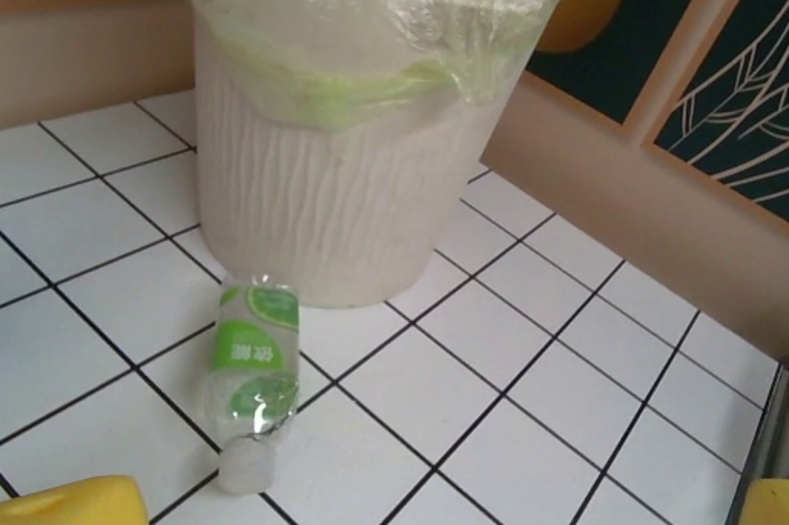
Suppose someone exchanges the positions of the loose liner seen at [407, 8] and the green bottle seen at [254, 369]; where would the loose liner seen at [407, 8] sit relative to the green bottle seen at [254, 369] in the photo, right or left?
Answer:
left
In top-left-origin pixel coordinates, is the y of the loose liner seen at [407, 8] minus the y of the green bottle seen at [254, 369] negative or positive?
Answer:
negative
Seen from the reverse side of a transparent slide of this photo, which side of the loose liner seen at [407, 8] is the green bottle seen at [254, 369] on: right or left?
Answer:
right
Would the loose liner seen at [407, 8] have a smaller row number than the green bottle seen at [254, 369] in an image array where row 0 is the top?
Answer:
yes
